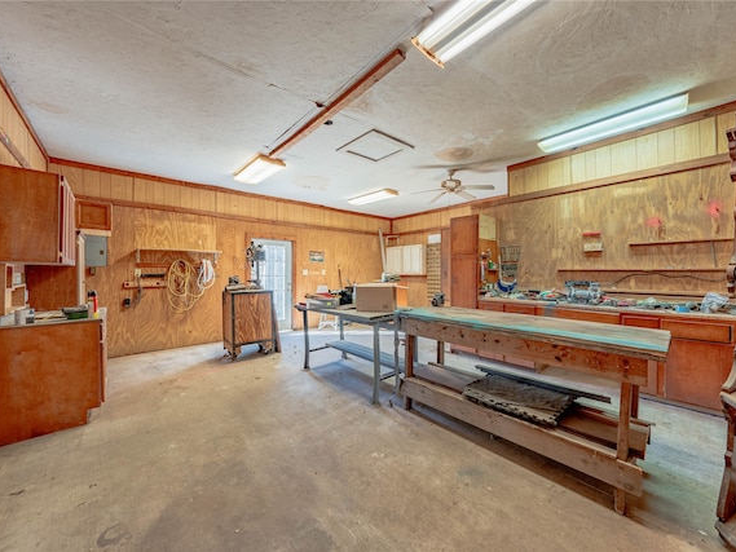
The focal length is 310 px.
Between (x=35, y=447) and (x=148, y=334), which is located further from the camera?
(x=148, y=334)

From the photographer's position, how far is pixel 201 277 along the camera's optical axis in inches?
210

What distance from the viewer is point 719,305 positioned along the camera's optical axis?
283 centimetres

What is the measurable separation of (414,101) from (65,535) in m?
3.78

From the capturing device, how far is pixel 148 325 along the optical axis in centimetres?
491

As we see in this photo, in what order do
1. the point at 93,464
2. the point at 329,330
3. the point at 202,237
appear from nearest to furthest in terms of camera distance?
1. the point at 93,464
2. the point at 202,237
3. the point at 329,330

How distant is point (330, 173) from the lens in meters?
4.89

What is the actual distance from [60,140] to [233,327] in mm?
3021

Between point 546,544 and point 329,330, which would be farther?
point 329,330

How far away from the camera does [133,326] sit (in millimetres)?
4804

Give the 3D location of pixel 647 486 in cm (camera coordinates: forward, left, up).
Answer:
(187, -170, -128)

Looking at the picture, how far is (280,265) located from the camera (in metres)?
6.54

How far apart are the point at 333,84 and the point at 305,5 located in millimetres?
780

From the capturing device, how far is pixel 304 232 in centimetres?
680

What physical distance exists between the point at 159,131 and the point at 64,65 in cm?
108

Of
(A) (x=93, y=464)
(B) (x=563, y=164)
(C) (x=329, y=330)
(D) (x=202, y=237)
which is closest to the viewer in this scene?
(A) (x=93, y=464)

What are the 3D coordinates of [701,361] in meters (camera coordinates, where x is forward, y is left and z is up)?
(2.77, -3.02, -0.77)

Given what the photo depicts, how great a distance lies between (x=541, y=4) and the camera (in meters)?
1.82

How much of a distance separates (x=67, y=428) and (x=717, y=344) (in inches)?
222

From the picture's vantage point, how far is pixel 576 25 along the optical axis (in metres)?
1.99

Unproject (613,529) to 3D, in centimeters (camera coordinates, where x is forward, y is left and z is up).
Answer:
(155, -124, -128)

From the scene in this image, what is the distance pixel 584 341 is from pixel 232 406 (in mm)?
2971
